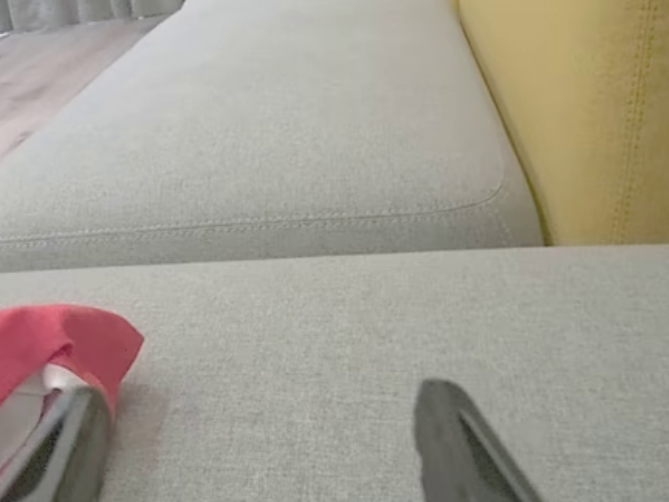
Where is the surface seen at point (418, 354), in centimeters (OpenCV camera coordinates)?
(3.9, 4.8, 35.6)

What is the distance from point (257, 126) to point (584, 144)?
30.1 cm

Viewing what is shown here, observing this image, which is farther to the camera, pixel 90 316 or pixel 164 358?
pixel 164 358

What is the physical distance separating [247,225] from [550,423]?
37.5 cm

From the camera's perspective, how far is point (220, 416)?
32.1 centimetres

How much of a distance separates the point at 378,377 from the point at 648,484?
0.115 m

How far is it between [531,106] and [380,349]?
1.510ft

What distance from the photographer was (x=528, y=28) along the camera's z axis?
0.773 meters

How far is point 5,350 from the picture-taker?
0.868 feet

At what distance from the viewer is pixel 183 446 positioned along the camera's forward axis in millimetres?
305

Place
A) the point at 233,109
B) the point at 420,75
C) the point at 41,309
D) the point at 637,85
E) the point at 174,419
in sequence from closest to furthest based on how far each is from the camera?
the point at 41,309 → the point at 174,419 → the point at 637,85 → the point at 233,109 → the point at 420,75

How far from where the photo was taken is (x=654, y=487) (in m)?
0.274

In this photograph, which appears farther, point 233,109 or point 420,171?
point 233,109

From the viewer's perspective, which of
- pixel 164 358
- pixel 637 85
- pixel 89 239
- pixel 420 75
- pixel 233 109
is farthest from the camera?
pixel 420 75

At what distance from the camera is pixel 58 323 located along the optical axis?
279 mm

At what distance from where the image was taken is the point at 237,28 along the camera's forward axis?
3.762 feet

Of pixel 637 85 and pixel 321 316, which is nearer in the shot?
pixel 321 316

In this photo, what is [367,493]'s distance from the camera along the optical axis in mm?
275

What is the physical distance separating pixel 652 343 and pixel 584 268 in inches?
3.53

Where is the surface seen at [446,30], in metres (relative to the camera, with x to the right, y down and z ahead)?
(0.156, -0.311, 1.158)

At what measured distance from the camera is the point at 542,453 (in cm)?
29.1

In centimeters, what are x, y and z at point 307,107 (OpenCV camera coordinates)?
(-2.9, -14.1, 78.3)

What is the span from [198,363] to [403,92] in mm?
532
